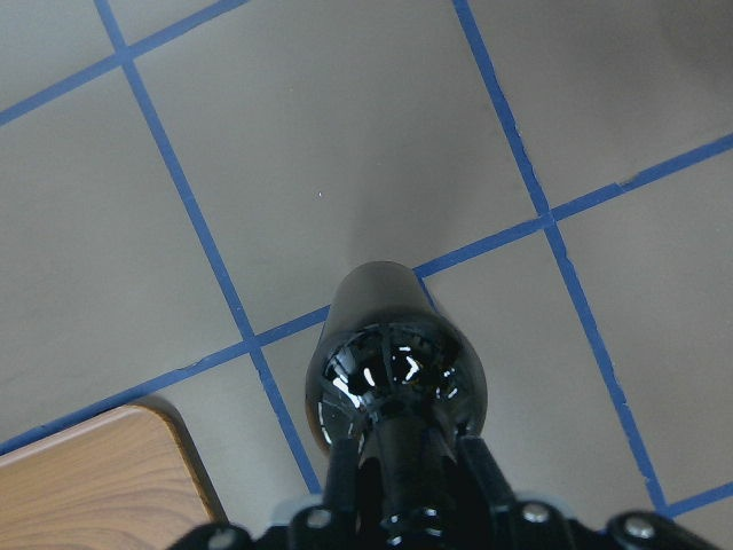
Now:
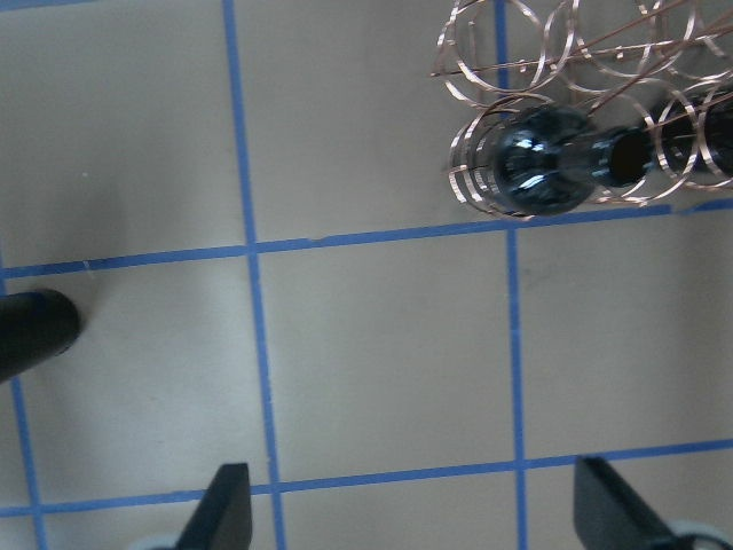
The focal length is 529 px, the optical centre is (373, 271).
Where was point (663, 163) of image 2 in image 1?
out of view
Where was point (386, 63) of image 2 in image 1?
out of view
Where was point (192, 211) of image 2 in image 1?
[462, 196]
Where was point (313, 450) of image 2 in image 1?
[697, 451]
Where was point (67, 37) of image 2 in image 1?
[261, 43]
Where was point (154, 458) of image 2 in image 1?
hidden
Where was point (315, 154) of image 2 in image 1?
[594, 75]
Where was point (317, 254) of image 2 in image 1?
[632, 199]
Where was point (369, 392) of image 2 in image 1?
out of view
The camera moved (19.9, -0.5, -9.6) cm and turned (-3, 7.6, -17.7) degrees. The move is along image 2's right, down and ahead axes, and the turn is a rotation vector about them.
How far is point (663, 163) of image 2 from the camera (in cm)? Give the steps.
Same point in image 1: out of view, so can't triangulate
Depth by eye: about 44.0 cm
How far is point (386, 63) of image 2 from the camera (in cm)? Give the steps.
Same point in image 1: out of view, so can't triangulate
Depth by eye: about 47.7 cm
